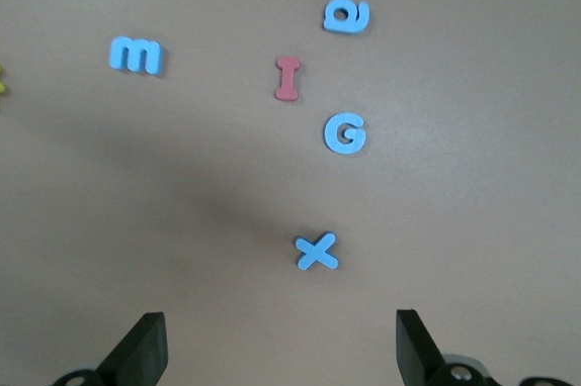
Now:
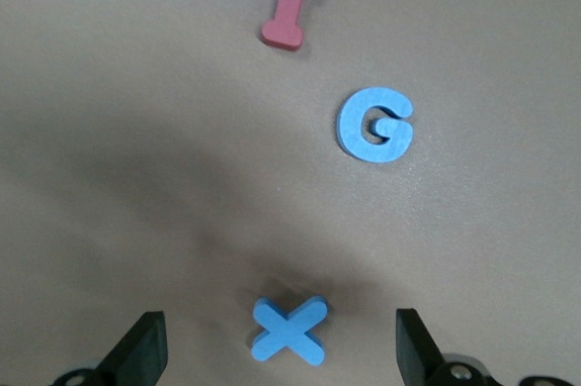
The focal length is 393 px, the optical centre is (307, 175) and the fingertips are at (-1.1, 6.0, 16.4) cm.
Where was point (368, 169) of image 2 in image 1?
[345, 158]
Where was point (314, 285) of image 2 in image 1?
[325, 225]
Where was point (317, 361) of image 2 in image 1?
[334, 266]
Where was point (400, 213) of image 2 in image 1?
[368, 180]
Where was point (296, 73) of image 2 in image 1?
[297, 112]
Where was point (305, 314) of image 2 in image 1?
[323, 241]
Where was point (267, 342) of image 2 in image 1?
[306, 259]
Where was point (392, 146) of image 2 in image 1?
[355, 143]
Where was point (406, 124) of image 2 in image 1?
[361, 130]
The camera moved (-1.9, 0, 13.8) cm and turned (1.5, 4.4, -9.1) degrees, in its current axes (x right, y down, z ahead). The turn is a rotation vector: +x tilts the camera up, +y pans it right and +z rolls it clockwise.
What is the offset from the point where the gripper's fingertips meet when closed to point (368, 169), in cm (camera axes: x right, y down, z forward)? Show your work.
Same point in image 1: (345, 158)
Lens distortion: small
Without the rotation = (345, 158) rotated by (-1.5, -4.4, 9.1) degrees = (316, 172)
Shift in x = 316 − 368 = -52 px
Pixels from centre = 316 − 307 = 9 px
Depth = (focal length × move right − pixels from centre × move ahead) ÷ shift = (393 × (-1.9) − 9 × 13.8) ÷ (-52) = (-746.7 − 124.2) ÷ (-52) = -870.9 ÷ (-52) = 16.7 cm
Right of the camera = (x − centre x) × depth ÷ focal length = (368 − 307) × 16.7 ÷ 393 = 2.6 cm
Down from the camera = (y − centre y) × depth ÷ focal length = (169 − 175) × 16.7 ÷ 393 = -0.3 cm
From the fingertips = (right, down, depth) − fingertips = (2.6, -0.3, 16.7) − (-1.1, 6.0, 16.4) = (3.7, -6.3, 0.3) cm
Between the fingers? no
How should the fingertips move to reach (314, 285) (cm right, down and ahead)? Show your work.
Same point in image 1: (325, 225)
Lens distortion: small
Without the rotation = (325, 225) rotated by (-1.5, -4.4, 9.1) degrees = (286, 235)
Shift in y = 235 − 285 = -50 px
Pixels from centre = 235 − 175 = 60 px
Depth = (focal length × move down − pixels from centre × move ahead) ÷ shift = (393 × 0 − 60 × 13.8) ÷ (-50) = (0 − 828) ÷ (-50) = -828 ÷ (-50) = 16.6 cm
Right of the camera = (x − centre x) × depth ÷ focal length = (314 − 307) × 16.6 ÷ 393 = 0.3 cm
Down from the camera = (y − centre y) × depth ÷ focal length = (285 − 175) × 16.6 ÷ 393 = 4.6 cm
From the fingertips = (right, down, depth) − fingertips = (0.3, 4.6, 16.6) − (-1.1, 6.0, 16.4) = (1.4, -1.4, 0.2) cm
Between the fingers? maybe
